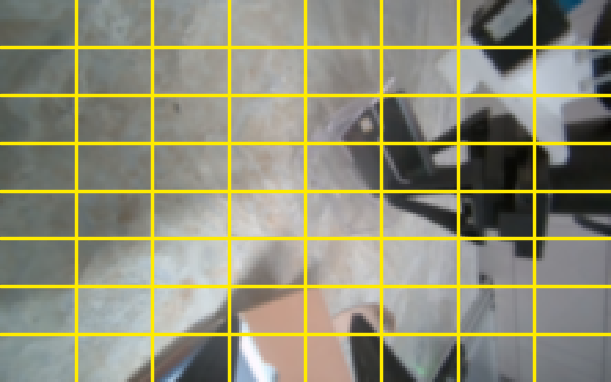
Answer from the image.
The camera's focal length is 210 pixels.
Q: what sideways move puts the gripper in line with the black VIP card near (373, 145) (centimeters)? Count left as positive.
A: -6.5
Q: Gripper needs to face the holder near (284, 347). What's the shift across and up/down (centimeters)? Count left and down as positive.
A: (+0.9, +8.3)
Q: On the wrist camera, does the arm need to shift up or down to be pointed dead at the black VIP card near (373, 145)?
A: up
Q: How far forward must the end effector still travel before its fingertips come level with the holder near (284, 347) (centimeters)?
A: 3.8
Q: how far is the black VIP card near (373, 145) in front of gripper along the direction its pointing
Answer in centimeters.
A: 11.8
